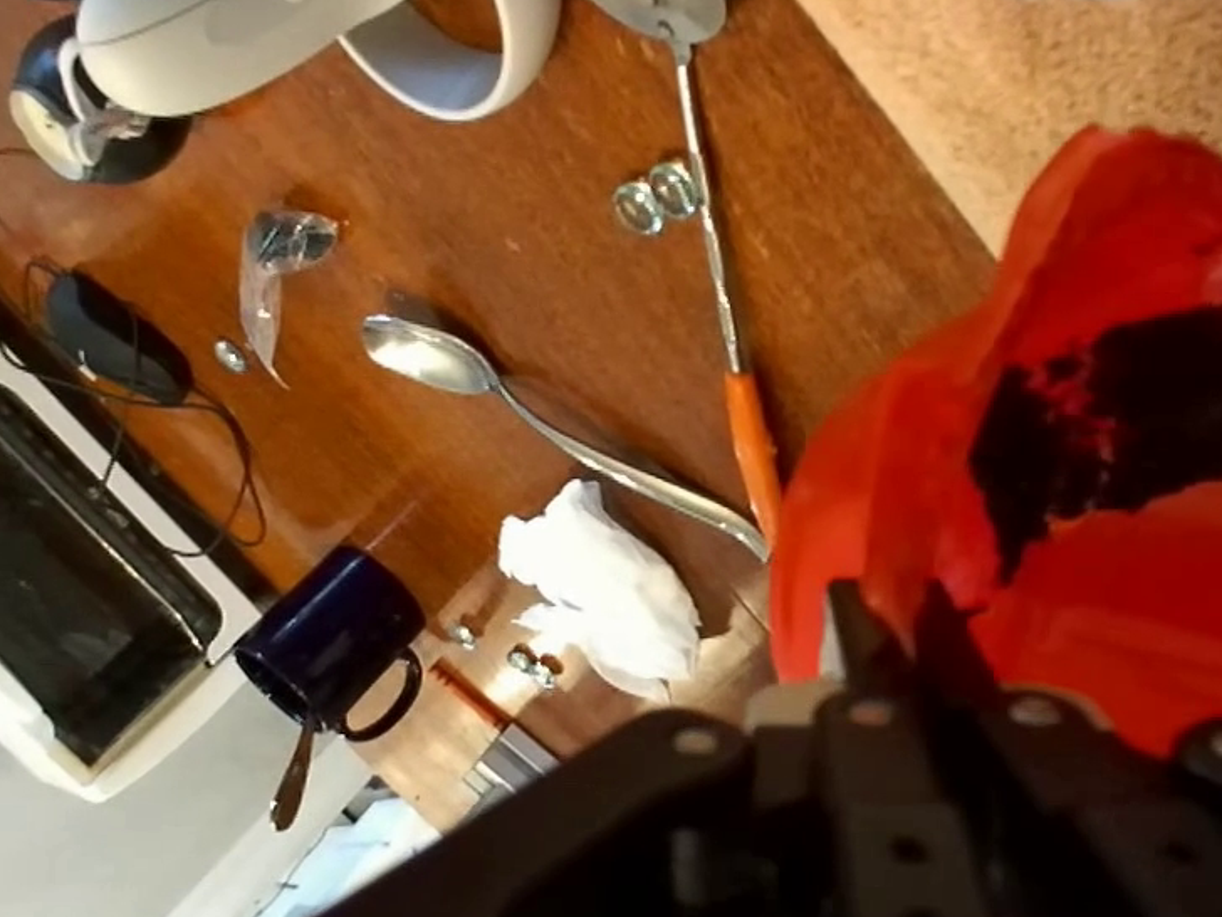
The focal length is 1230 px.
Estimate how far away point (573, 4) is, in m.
0.377
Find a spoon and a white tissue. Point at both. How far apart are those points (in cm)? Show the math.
Spoon: pixel (432, 356), depth: about 54.7 cm
White tissue: pixel (618, 608), depth: about 59.5 cm
Difference in the image plane: about 14.1 cm
Depth difference = 59.5 - 54.7 = 4.8 cm
Straight-line distance = sqrt(difference in the image plane^2 + depth difference^2) = sqrt(14.1^2 + 4.8^2) = 14.9 cm
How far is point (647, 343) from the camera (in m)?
0.471
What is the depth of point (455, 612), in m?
0.797
